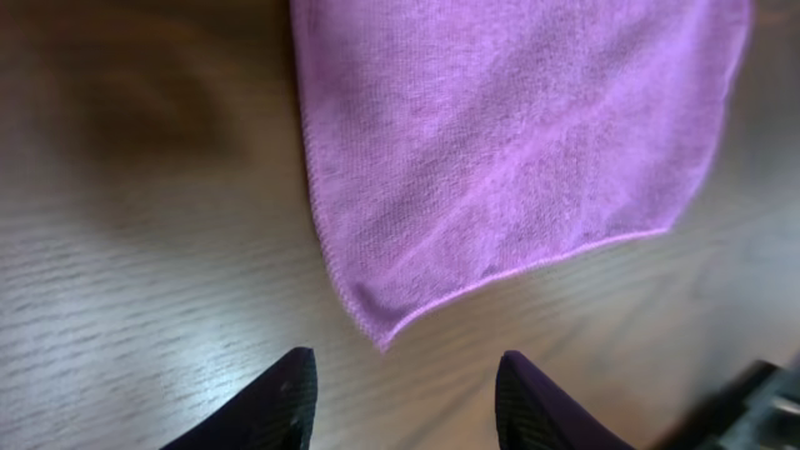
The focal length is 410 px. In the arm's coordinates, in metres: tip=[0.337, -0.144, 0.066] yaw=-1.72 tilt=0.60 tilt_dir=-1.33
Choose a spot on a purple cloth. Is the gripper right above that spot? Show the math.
Purple cloth: at (513, 119)
Going straight down, the gripper lands at: (296, 271)
Gap right in the image ≈ 0.101 m
Gap up in the image ≈ 0.059 m
Image right, in the arm's axes = (cos(yaw), sin(yaw)) = (cos(-1.72), sin(-1.72)) = (-0.149, -0.989)
Image up, in the arm's axes = (-sin(yaw), cos(yaw)) = (0.989, -0.149)
Move = gap right * image right + gap up * image up = 0.101 * (-0.149, -0.989) + 0.059 * (0.989, -0.149) = (0.043, -0.109) m
New position = tip + move = (0.337, -0.144) + (0.043, -0.109) = (0.380, -0.253) m
Length of the move = sqrt(0.043^2 + (-0.109)^2) = 0.117 m
Lined up (within 0.02 m)? 0.117 >= 0.02, so no
